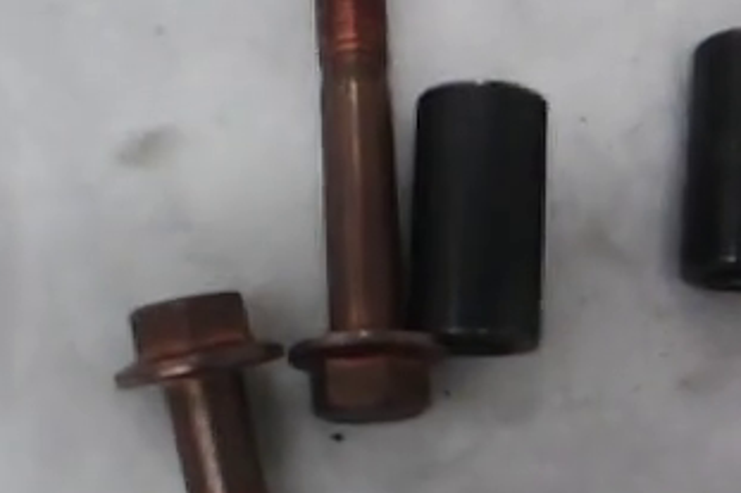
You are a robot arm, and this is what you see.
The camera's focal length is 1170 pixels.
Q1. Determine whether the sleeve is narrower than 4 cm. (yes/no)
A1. yes

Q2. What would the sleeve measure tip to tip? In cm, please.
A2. 3.6 cm

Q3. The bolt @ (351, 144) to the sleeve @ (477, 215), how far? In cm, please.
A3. 2.0 cm

